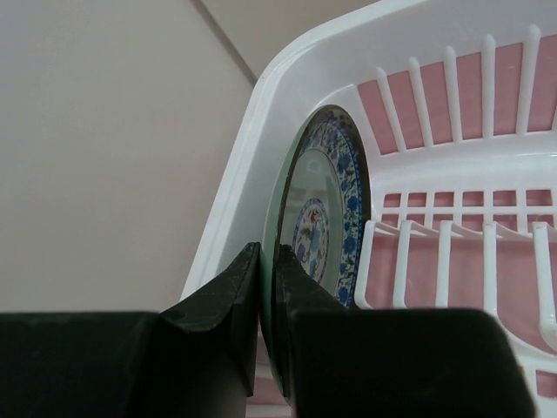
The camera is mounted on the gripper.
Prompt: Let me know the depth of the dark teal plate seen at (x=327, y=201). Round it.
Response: Looks like 19 centimeters.

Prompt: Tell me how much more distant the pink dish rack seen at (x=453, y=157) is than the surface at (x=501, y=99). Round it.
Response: The pink dish rack seen at (x=453, y=157) is 5 centimeters farther back.

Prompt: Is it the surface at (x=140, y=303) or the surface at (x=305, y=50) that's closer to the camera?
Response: Going with the surface at (x=305, y=50).

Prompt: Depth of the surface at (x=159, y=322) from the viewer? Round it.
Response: Roughly 4 centimeters.

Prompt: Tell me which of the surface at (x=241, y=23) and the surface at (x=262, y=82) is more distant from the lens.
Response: That would be the surface at (x=241, y=23).

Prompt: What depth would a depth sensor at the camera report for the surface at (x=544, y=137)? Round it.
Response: 23 centimeters or so.

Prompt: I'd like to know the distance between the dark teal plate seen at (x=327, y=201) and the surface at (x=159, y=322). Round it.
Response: approx 16 centimeters

